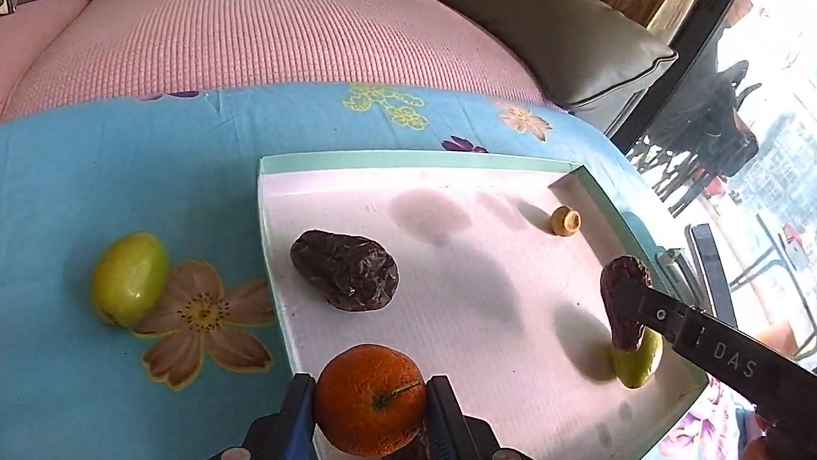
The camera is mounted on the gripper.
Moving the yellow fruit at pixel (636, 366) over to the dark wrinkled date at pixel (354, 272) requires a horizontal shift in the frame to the left.
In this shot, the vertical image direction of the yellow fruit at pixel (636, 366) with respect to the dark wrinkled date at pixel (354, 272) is down.
